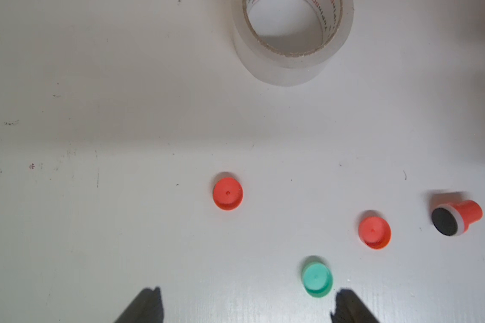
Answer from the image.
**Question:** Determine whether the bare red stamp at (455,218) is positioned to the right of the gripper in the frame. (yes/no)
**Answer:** Yes.

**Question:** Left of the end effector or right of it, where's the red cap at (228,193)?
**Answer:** The red cap at (228,193)? left.

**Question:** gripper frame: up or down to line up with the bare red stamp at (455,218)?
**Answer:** Move down.

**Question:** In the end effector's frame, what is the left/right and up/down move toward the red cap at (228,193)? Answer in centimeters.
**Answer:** To line the gripper up with the red cap at (228,193) in its own frame, it should move 1.8 cm to the left and 6.3 cm down.

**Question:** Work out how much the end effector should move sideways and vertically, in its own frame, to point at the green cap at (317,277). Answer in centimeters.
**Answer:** Move the gripper 5.9 cm to the right and 12.2 cm down.

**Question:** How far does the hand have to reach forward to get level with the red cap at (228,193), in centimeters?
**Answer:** I'd say 14.3 cm.

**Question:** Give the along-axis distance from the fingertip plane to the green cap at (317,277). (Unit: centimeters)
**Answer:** 10.9 cm.

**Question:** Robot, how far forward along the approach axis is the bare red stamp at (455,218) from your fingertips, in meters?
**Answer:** Roughly 0.122 m ahead of the tips.

